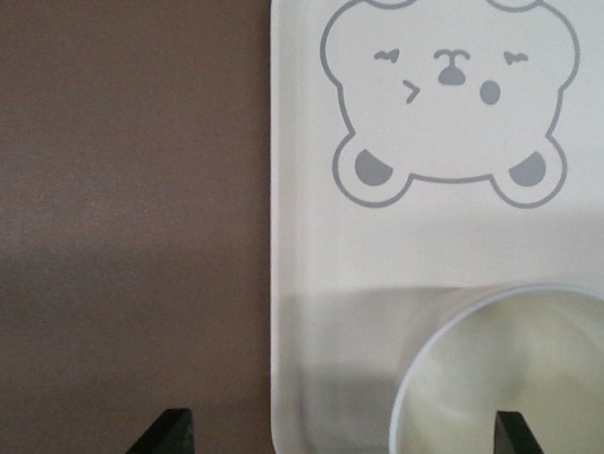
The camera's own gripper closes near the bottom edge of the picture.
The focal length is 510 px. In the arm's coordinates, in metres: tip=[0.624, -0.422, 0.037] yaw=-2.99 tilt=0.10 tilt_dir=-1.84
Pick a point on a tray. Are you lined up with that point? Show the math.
Tray: pixel (508, 106)
Going straight down, the gripper lands at: (345, 401)
Offset right in the picture ≈ 0.067 m
Offset up in the picture ≈ 0.117 m
Picture right, in the arm's axes = (cos(yaw), sin(yaw)) = (cos(-2.99), sin(-2.99)) = (-0.989, -0.151)
Picture up, in the arm's axes = (-sin(yaw), cos(yaw)) = (0.151, -0.989)
Move = offset right × picture right + offset up × picture up = 0.067 × (-0.989, -0.151) + 0.117 × (0.151, -0.989) = (-0.049, -0.126) m
New position = tip + move = (0.624, -0.422) + (-0.049, -0.126) = (0.575, -0.548) m
Distance to move = √((-0.049)² + (-0.126)²) = 0.135 m
Lined up (within 0.02 m)? 0.135 ≥ 0.02, so no
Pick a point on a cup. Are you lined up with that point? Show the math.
Cup: pixel (554, 352)
Going straight down, the gripper lands at: (345, 401)
Offset right in the picture ≈ 0.081 m
Offset up in the picture ≈ 0.020 m
Picture right, in the arm's axes = (cos(yaw), sin(yaw)) = (cos(-2.99), sin(-2.99)) = (-0.989, -0.151)
Picture up, in the arm's axes = (-sin(yaw), cos(yaw)) = (0.151, -0.989)
Move = offset right × picture right + offset up × picture up = 0.081 × (-0.989, -0.151) + 0.020 × (0.151, -0.989) = (-0.077, -0.032) m
New position = tip + move = (0.624, -0.422) + (-0.077, -0.032) = (0.547, -0.454) m
Distance to move = √((-0.077)² + (-0.032)²) = 0.083 m
Lined up (within 0.02 m)? 0.083 ≥ 0.02, so no
